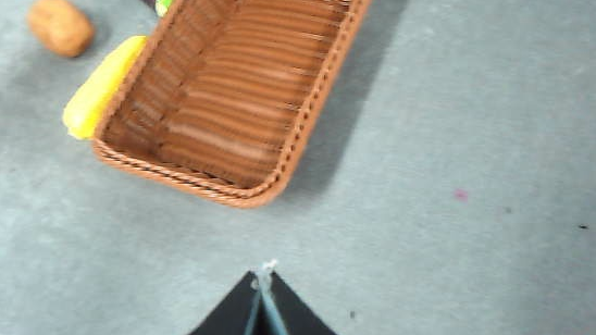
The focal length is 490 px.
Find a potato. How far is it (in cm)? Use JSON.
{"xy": [59, 25], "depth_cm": 55.6}
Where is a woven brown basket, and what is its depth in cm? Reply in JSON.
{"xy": [213, 111], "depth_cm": 50.1}
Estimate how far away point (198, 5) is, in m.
0.51
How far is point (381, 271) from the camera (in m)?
0.40
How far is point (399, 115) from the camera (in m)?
0.45
